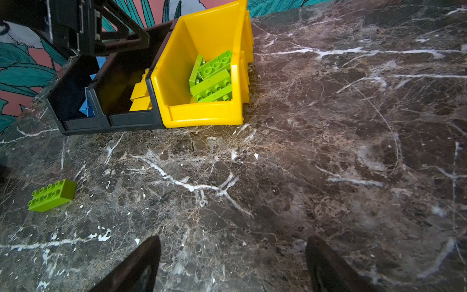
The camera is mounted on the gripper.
1. How far away along the pointing direction is the lime-green plastic brick at [54, 195] from the gripper fingertips? Answer in a sentence.
The approach-axis offset between the TCP and the lime-green plastic brick at [54, 195] is 146 mm.
2. Determine whether the yellow plastic bin at [214, 31] or the green brick at [218, 81] is closer to the gripper's fingertip. Answer in a sentence.
In the comparison of the yellow plastic bin at [214, 31] and the green brick at [218, 81], the gripper's nearest is the green brick.
3. how far is the lime-green plastic brick at [54, 195] off the gripper centerline, left or right? Answer in a sentence.
Relative to the jaws, the side-to-side position of the lime-green plastic brick at [54, 195] is 283 mm to the left.
